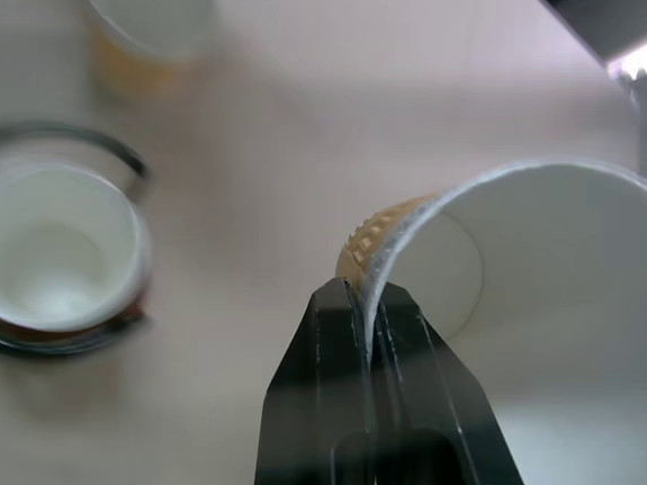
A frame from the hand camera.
**Question:** distance camera the surface at (x=289, y=71)
A rough figure will do.
**Answer:** 39 cm

**Question:** distance camera the surface at (x=392, y=244)
A rough figure will do.
**Answer:** 8 cm

**Question:** distance camera the surface at (x=269, y=77)
A rough figure will do.
**Answer:** 38 cm

**Question:** distance camera the surface at (x=81, y=422)
A rough figure will do.
**Answer:** 26 cm

